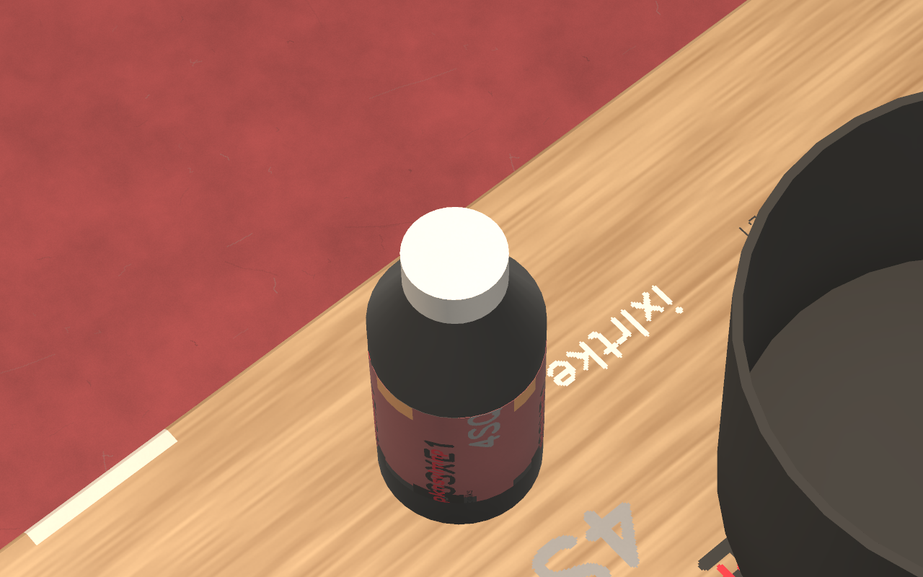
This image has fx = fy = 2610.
From the viewpoint of this photo, the surface at (879, 8) is 0.90 m away.
Straight-line distance, the bottle @ (457, 370) to the surface at (800, 526): 0.10 m.
The depth of the surface at (55, 345) is 1.71 m.
From the surface at (879, 8) to the surface at (812, 275) it is 0.13 m.
Looking through the camera, the bottle @ (457, 370) is about 0.73 m away.
Measured from the camera, the surface at (852, 417) is 0.82 m away.
